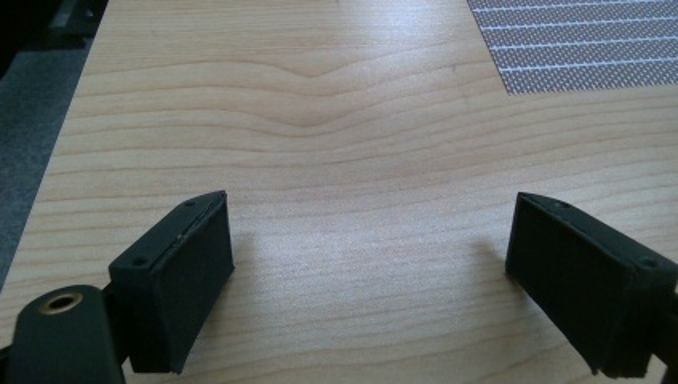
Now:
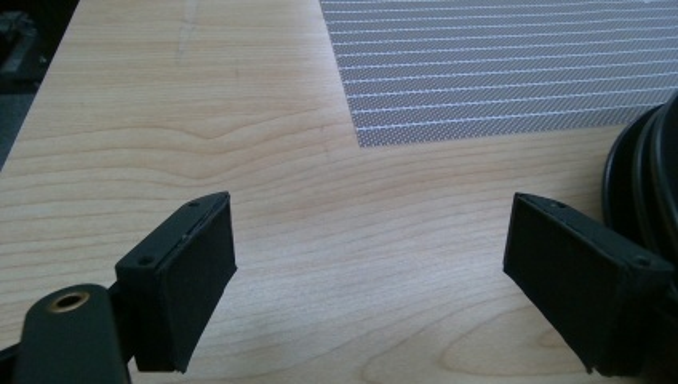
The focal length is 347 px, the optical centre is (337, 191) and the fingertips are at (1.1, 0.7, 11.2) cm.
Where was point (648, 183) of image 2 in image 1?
out of view
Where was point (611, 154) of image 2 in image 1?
out of view
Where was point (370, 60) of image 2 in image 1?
out of view
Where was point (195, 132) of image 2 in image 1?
[294, 68]
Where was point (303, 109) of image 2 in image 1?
[426, 43]
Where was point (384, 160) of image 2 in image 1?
[543, 111]
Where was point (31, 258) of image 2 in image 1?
[109, 219]
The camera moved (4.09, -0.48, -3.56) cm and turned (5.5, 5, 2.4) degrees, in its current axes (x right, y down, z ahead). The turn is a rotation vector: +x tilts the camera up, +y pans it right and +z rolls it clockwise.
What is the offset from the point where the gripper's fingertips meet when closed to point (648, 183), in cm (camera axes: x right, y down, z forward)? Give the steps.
In image 1: out of view, so can't triangulate
Depth by eye: about 11.8 cm
Right of the camera = (x - centre x) * depth / focal length = (648 - 337) * 11.8 / 347 = 10.6 cm
Down from the camera = (y - centre y) * depth / focal length = (183 - 191) * 11.8 / 347 = -0.3 cm
Offset = (right, down, depth) - fingertips = (10.6, -0.3, 11.8) - (1.1, 0.7, 11.2) = (9.5, -1.0, 0.6) cm
Between the fingers? no
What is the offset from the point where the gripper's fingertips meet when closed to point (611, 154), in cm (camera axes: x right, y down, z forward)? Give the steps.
In image 1: out of view, so can't triangulate
Depth by eye: about 14.5 cm
Right of the camera: about 11.6 cm
Down from the camera: about -1.6 cm
Offset = (right, down, depth) - fingertips = (11.6, -1.6, 14.5) - (1.1, 0.7, 11.2) = (10.5, -2.3, 3.3) cm
Between the fingers? no
